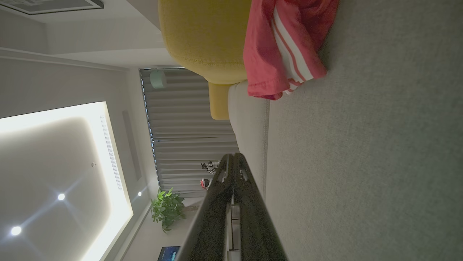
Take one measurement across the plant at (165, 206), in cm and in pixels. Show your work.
Actual size ≈ 62.8 cm
Endpoints: (157, 196), (176, 220)
Size in pixels = sqrt((176 - 157)^2 + (220 - 196)^2) = 31 px
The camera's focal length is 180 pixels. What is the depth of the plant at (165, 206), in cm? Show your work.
Distance = focal length * actual size / size in pixels = 180 * 62.8 / 31 = 364.6 cm
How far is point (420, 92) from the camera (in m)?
0.103
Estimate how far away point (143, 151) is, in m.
3.981
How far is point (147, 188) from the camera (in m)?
4.221
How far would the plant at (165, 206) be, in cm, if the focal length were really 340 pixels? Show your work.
Distance = focal length * actual size / size in pixels = 340 * 62.8 / 31 = 688.8 cm
